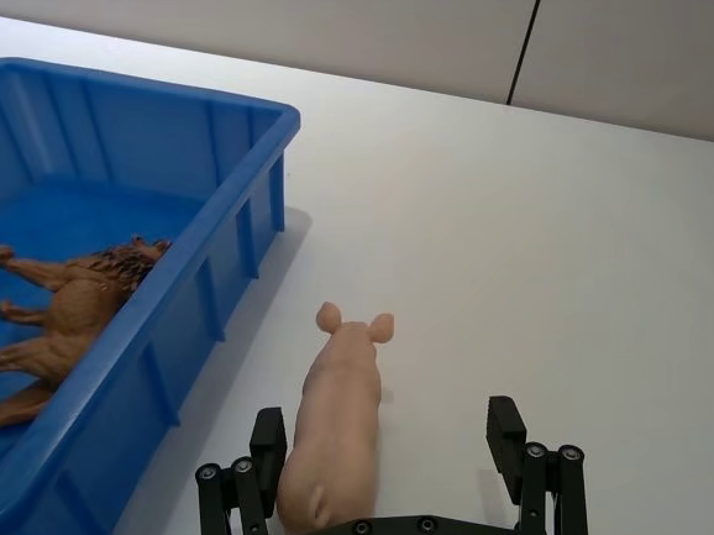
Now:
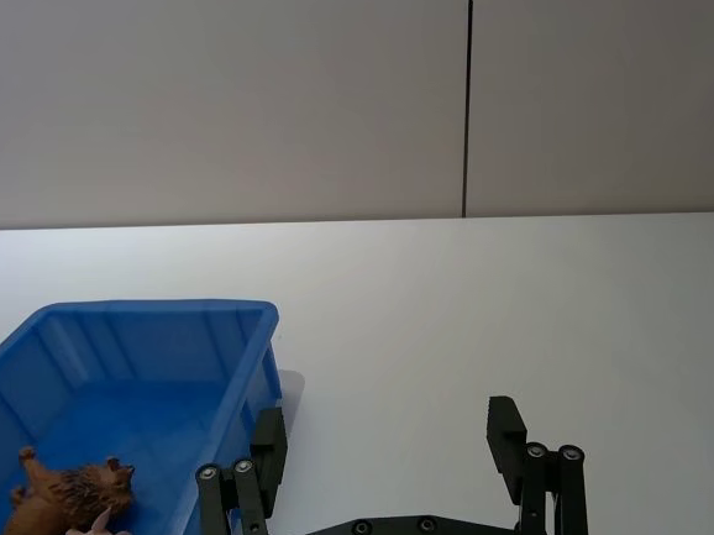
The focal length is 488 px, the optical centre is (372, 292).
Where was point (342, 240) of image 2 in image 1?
[370, 100]
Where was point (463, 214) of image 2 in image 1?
[509, 102]
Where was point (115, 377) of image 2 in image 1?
[86, 175]
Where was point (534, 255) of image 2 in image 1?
[583, 154]
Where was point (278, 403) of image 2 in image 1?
[279, 236]
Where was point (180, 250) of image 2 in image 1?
[182, 73]
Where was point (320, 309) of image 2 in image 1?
[338, 157]
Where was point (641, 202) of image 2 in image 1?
[707, 127]
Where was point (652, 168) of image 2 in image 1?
out of view
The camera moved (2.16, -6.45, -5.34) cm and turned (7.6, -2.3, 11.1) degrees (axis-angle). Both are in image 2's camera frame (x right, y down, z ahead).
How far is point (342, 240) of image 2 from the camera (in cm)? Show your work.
Same point in image 1: (370, 100)
Lens distortion: small
Without the rotation = (370, 100) rotated by (-7.6, 2.3, -11.1) degrees = (360, 173)
Parallax in y = 173 - 240 = -67 px
Pixels from centre = 173 - 292 = -119 px
Depth = (focal length * move down - pixels from centre * move ahead) / parallax = (488 * (-6.45) - (-119) * (-5.34)) / (-67) = (-3147.6 - 635.46) / (-67) = -3783.06 / (-67) = 56.5 cm
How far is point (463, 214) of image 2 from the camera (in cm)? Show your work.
Same point in image 1: (509, 102)
Lens distortion: small
Without the rotation = (509, 102) rotated by (-7.6, 2.3, -11.1) degrees = (492, 148)
Parallax in y = 148 - 214 = -66 px
Pixels from centre = 148 - 292 = -144 px
Depth = (focal length * move down - pixels from centre * move ahead) / parallax = (488 * (-6.45) - (-144) * (-5.34)) / (-66) = (-3147.6 - 768.96) / (-66) = -3916.56 / (-66) = 59.3 cm
